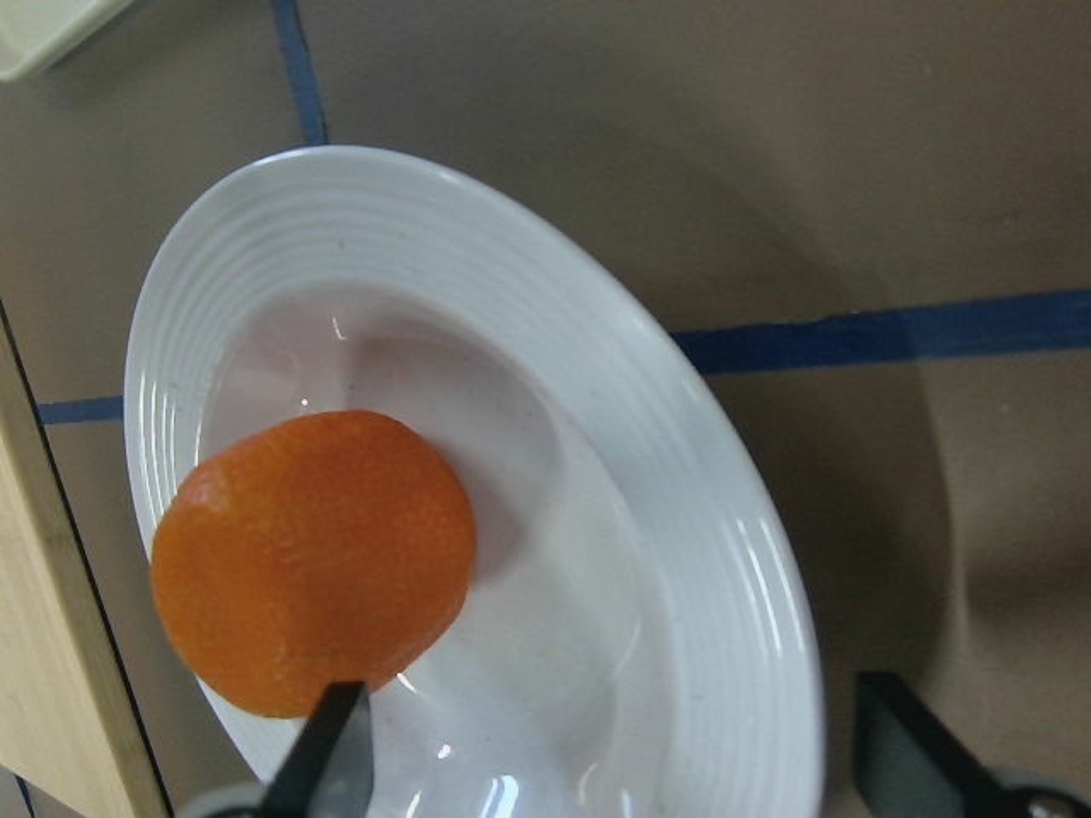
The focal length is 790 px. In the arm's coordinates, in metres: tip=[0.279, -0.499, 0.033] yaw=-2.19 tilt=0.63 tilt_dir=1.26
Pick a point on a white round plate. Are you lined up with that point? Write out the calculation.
White round plate: at (623, 672)
Spot straight below the gripper: (649, 658)
Gap right in the image ~ -0.013 m
Gap up in the image ~ -0.015 m
Image right, in the arm's axes = (cos(yaw), sin(yaw)) = (cos(-2.19), sin(-2.19)) = (-0.580, -0.814)
Image up, in the arm's axes = (-sin(yaw), cos(yaw)) = (0.814, -0.580)
Move = gap right * image right + gap up * image up = -0.013 * (-0.580, -0.814) + (-0.015) * (0.814, -0.580) = (-0.005, 0.019) m
New position = tip + move = (0.279, -0.499) + (-0.005, 0.019) = (0.274, -0.480) m
Length of the move = sqrt((-0.005)**2 + 0.019**2) = 0.01965 m
Lined up (within 0.02 m)? 0.01965 < 0.02, so yes
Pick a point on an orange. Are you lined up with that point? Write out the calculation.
Orange: at (312, 553)
Spot straight below the gripper: (649, 658)
Gap right in the image ~ -0.058 m
Gap up in the image ~ 0.026 m
Image right, in the arm's axes = (cos(yaw), sin(yaw)) = (cos(-2.19), sin(-2.19)) = (-0.580, -0.814)
Image up, in the arm's axes = (-sin(yaw), cos(yaw)) = (0.814, -0.580)
Move = gap right * image right + gap up * image up = -0.058 * (-0.580, -0.814) + 0.026 * (0.814, -0.580) = (0.055, 0.032) m
New position = tip + move = (0.279, -0.499) + (0.055, 0.032) = (0.334, -0.467) m
Length of the move = sqrt(0.055**2 + 0.032**2) = 0.064 m
Lined up (within 0.02 m)? 0.064 >= 0.02, so no
